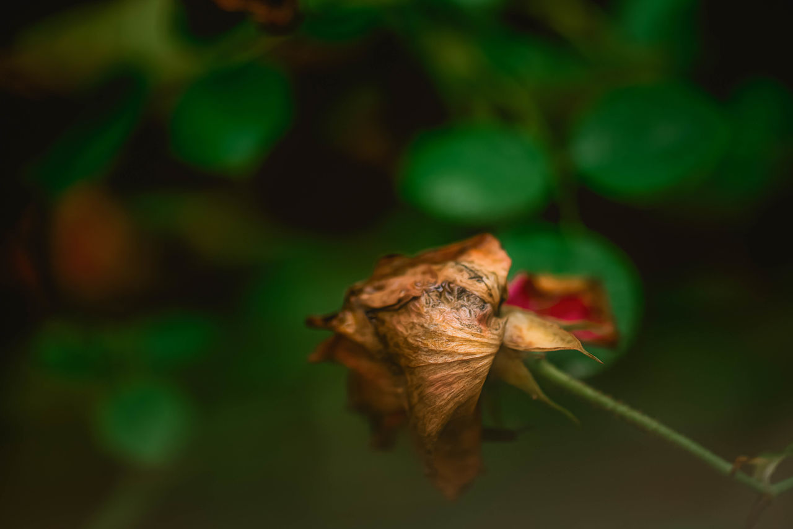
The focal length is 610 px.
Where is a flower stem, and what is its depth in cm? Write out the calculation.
Location: (653, 427)
Opposite edges: (534, 365), (782, 491)
Span in the image = √((782 − 534)² + (491 − 365)²) = 278 px
Real span ≈ 4.5 cm
Distance from the camera = focal length × real span / span in the image = 610 × 4.5 / 278 = 9.9 cm
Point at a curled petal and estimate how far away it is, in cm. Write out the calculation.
Location: (567, 305)
Opposite edges: (512, 279), (615, 326)
Span in the image = √((615 − 512)² + (326 − 279)²) = 113 px
Real span ≈ 2.2 cm
Distance from the camera = focal length × real span / span in the image = 610 × 2.2 / 113 = 11.9 cm
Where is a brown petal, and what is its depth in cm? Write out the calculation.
Location: (368, 387)
Opposite edges: (333, 336), (398, 430)
Span in the image = √((398 − 333)² + (430 − 336)²) = 114 px
Real span ≈ 2.0 cm
Distance from the camera = focal length × real span / span in the image = 610 × 2.0 / 114 = 10.7 cm
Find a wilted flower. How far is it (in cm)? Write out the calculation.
Location: (442, 345)
Opposite edges: (361, 412), (549, 277)
Span in the image = √((549 − 361)² + (412 − 277)²) = 231 px
Real span ≈ 3.7 cm
Distance from the camera = focal length × real span / span in the image = 610 × 3.7 / 231 = 9.8 cm
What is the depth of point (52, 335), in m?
0.156
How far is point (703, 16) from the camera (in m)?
0.157
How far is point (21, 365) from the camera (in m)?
0.160
